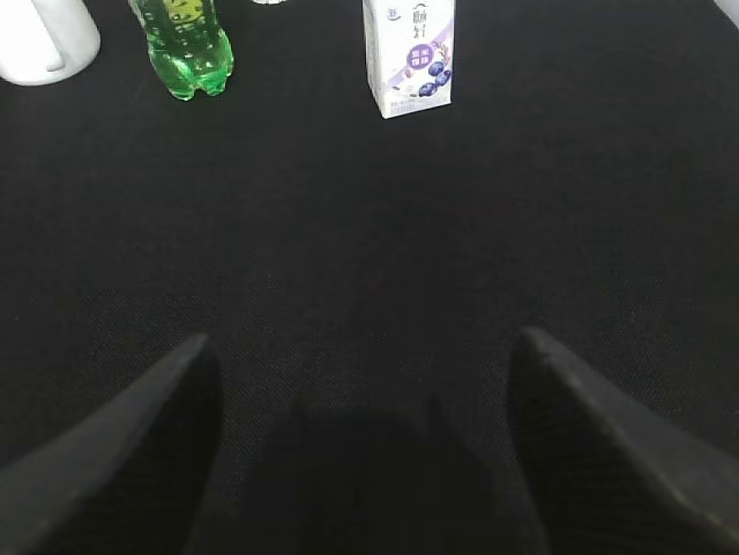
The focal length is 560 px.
The camera depth at pixel <452, 349> is 0.283 meters.
The actual distance between pixel <102, 326> and pixel <173, 435> is close to 0.235 meters.
The distance from the camera to pixel <440, 356> comes out to 0.281 meters.
